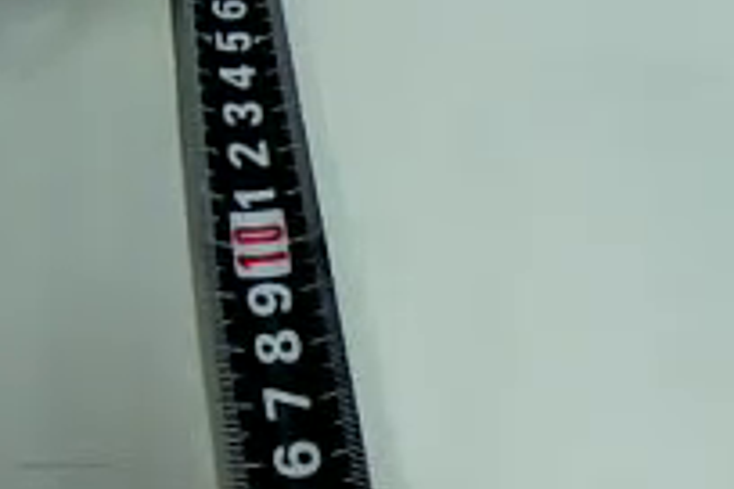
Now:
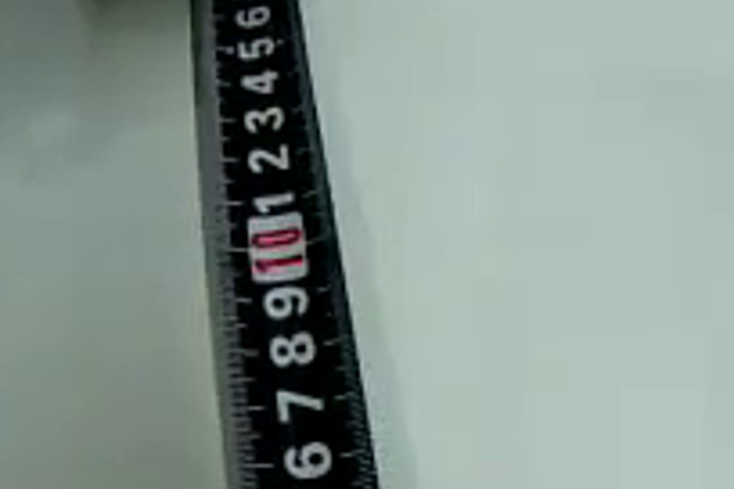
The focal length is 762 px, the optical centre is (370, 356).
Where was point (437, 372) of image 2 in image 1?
[404, 216]
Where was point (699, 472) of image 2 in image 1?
[667, 307]
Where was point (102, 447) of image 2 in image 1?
[82, 305]
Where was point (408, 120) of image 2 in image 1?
[369, 1]
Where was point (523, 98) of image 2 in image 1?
out of view
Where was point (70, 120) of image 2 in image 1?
[51, 21]
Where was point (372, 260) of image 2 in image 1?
[339, 121]
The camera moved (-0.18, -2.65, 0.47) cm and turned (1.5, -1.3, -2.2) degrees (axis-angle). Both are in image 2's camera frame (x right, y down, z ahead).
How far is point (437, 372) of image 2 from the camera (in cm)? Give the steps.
Same point in image 1: (404, 216)
Lens distortion: small
Corrected for the turn = (404, 216) rotated by (-1.5, 1.3, 2.2) degrees = (426, 238)
Parallax in y = 238 - 372 = -134 px
Pixels from centre = 238 - 356 = -118 px
Depth = (focal length * move down - pixels from centre * move ahead) / parallax = (762 * (-2.65) - (-118) * 0.47) / (-134) = (-2019.3 - (-55.46)) / (-134) = -1963.84 / (-134) = 14.7 cm
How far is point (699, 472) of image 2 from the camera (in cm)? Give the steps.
Same point in image 1: (667, 307)
Lens distortion: too large to triangulate
Estimated depth ≈ 13.9 cm
